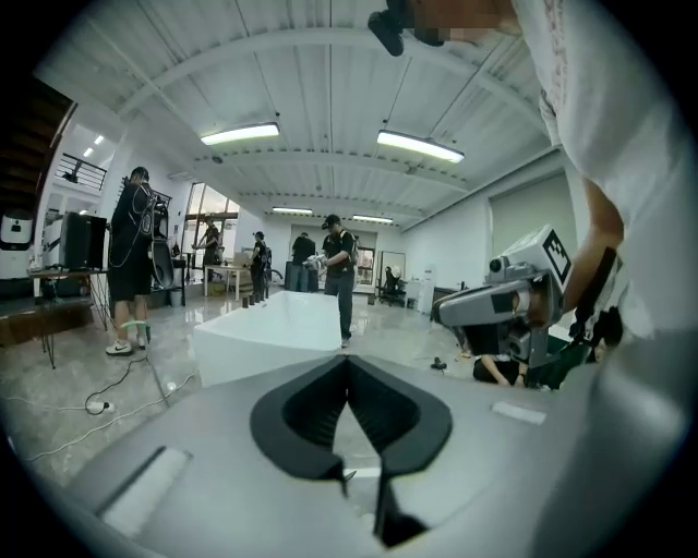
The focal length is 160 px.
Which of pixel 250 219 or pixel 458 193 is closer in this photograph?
pixel 458 193

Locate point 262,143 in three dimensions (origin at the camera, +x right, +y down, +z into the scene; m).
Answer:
(-1.324, -2.115, 1.963)

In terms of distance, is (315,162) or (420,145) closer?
(420,145)

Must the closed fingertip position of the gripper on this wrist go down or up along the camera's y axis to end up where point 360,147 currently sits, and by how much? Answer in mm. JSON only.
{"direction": "up", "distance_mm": 2035}

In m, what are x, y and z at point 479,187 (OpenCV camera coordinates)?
(2.305, -1.586, 2.198)

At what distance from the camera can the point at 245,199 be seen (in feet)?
12.809

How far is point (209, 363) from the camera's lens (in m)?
0.604

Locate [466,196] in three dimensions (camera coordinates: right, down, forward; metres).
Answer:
(2.468, -1.703, 2.770)

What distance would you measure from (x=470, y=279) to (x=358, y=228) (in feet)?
10.136

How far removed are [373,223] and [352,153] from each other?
7.904 feet

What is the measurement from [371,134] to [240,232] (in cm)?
458.5

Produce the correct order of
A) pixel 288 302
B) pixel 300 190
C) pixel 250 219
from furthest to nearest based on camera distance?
pixel 250 219 > pixel 300 190 > pixel 288 302

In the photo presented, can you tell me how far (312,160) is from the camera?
7.448 ft

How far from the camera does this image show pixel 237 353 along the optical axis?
612 millimetres

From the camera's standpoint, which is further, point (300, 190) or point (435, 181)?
point (300, 190)

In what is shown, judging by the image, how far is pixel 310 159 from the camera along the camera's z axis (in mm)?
2264

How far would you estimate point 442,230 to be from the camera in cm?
362.2

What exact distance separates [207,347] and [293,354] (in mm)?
428

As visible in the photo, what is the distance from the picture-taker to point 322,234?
179.30 inches

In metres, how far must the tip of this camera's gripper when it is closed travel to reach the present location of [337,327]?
0.812

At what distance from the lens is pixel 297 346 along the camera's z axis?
635mm

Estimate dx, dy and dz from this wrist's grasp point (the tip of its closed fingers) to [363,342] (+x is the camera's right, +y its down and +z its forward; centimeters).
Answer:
(20.0, 76.3, 188.6)

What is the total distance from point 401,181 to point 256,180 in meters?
3.140

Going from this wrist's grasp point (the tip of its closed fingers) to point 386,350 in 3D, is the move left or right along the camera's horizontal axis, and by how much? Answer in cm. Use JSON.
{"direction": "right", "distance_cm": 46.2}

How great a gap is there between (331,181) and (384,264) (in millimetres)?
2604

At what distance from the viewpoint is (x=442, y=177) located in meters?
2.404

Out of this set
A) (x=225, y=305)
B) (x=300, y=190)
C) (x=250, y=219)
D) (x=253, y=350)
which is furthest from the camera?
(x=250, y=219)
